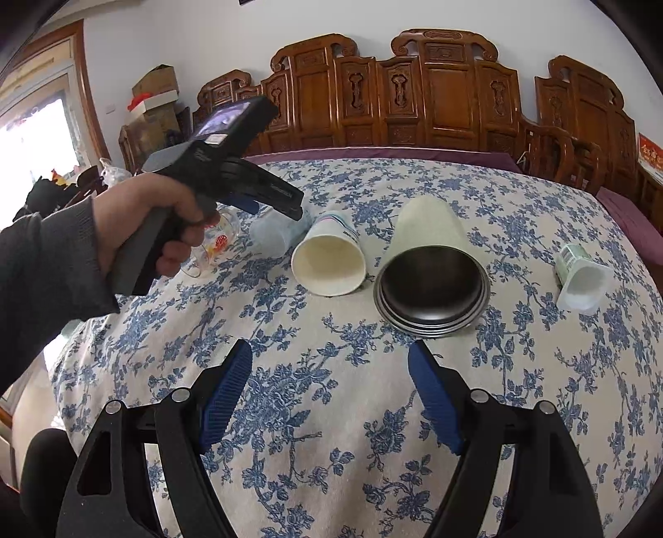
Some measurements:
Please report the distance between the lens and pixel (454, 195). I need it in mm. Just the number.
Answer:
393
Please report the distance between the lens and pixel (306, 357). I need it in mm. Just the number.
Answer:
212
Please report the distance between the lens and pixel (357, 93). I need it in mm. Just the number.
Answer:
1031
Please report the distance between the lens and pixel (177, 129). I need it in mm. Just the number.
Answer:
1479
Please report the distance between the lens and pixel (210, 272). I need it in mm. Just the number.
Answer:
334
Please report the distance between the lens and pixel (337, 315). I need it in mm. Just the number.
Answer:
242
